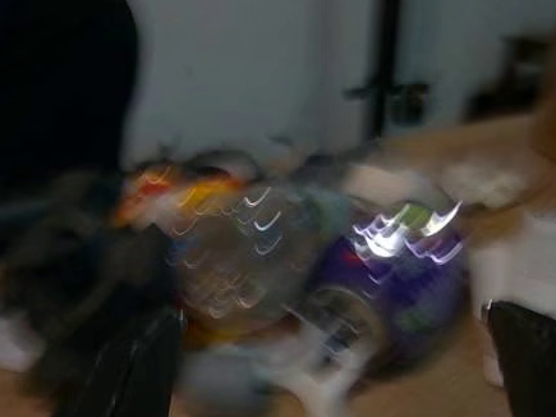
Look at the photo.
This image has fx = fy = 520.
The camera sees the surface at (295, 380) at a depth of 25 cm.
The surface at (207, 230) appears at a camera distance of 25 cm.
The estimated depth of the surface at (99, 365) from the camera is 8 cm.
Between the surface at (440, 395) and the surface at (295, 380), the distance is 8 cm.
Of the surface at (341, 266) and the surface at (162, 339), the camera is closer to the surface at (162, 339).
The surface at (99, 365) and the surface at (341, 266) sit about 19 cm from each other.
